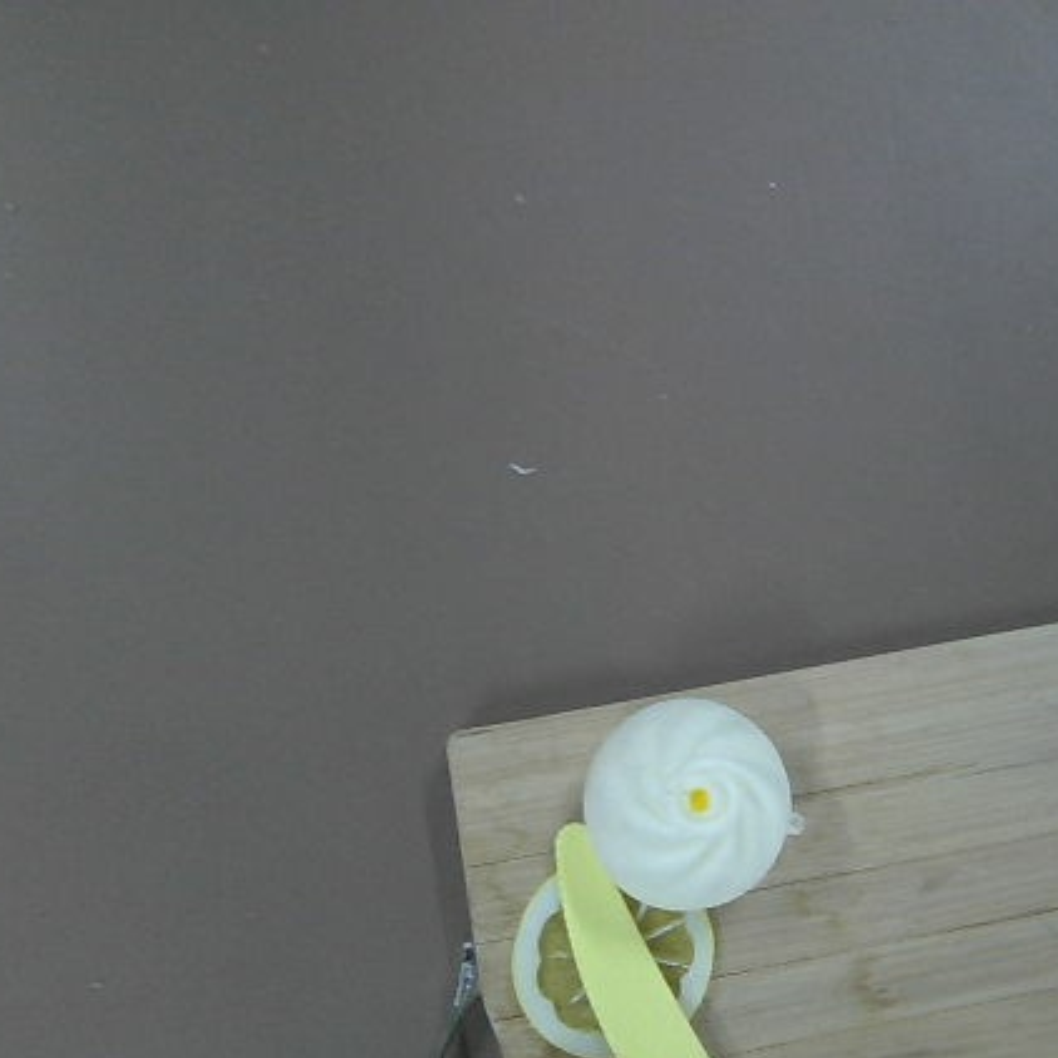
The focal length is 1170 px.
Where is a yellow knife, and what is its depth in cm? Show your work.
Location: (645, 1026)
Edge pixels: (615, 1054), (684, 1013)
Size in pixels = √((684 − 615)² + (1054 − 1013)²) = 80 px
Physical size ≈ 2.2 cm
Depth = focal length × physical size / size in pixels = 1170 × 2.2 / 80 = 32.2 cm
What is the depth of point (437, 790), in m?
0.360
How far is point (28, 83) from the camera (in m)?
0.386
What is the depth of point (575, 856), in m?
0.337
